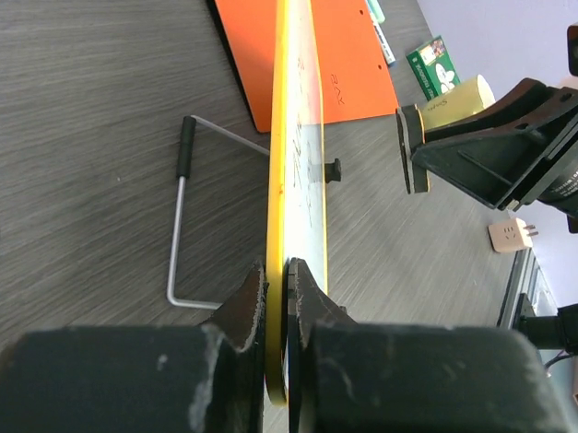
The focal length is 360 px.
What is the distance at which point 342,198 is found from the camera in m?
0.425

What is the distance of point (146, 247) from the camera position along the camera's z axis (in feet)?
0.822

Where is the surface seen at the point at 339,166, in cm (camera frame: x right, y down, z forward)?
(5.2, -5.2, 37.3)

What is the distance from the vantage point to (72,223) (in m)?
0.222

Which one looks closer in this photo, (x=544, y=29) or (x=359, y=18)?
(x=359, y=18)

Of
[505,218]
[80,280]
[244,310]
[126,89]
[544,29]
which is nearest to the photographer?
[244,310]

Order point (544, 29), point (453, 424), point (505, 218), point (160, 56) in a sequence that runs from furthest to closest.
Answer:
point (505, 218), point (544, 29), point (160, 56), point (453, 424)

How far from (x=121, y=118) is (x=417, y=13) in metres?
0.770

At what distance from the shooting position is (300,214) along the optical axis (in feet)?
0.573

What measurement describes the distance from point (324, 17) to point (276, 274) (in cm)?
45.3

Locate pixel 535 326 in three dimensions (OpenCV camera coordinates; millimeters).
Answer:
(475, 213, 691)

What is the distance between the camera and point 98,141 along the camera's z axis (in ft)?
0.808

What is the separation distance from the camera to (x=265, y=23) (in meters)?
0.390

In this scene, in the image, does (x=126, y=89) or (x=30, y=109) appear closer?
(x=30, y=109)

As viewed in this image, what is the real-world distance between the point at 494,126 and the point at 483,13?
0.646 metres

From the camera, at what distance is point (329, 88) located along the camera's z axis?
1.476 feet

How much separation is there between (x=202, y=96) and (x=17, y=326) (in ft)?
0.723

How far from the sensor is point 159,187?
0.269 metres

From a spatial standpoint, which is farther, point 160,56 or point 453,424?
point 160,56

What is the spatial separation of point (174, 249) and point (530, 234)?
770 millimetres

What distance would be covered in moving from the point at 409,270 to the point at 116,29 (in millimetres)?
424

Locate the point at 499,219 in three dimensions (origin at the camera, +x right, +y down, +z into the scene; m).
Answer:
(0.480, 0.007, 0.823)

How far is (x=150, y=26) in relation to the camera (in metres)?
0.300
